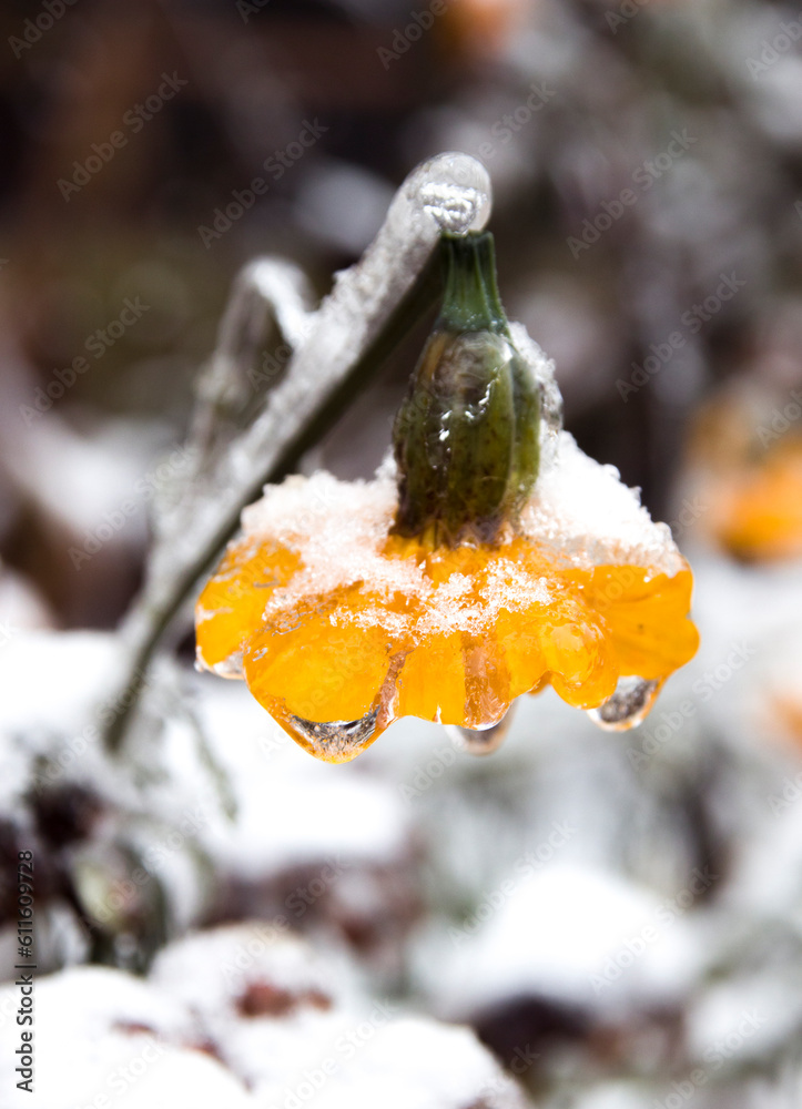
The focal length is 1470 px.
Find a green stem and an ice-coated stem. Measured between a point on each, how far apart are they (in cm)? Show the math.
Green stem: at (277, 471), depth ~ 11.3 cm
Ice-coated stem: at (300, 393), depth ~ 11.1 cm
Difference in the image plane ~ 0.6 cm
Depth difference = 11.3 - 11.1 = 0.2 cm
Straight-line distance = sqrt(difference in the image plane**2 + depth difference**2) = sqrt(0.6**2 + 0.2**2) = 0.6 cm
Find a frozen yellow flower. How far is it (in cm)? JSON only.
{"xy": [449, 563], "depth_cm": 9.9}
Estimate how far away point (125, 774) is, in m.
0.135
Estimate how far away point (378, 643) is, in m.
0.093
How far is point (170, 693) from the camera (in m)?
0.133
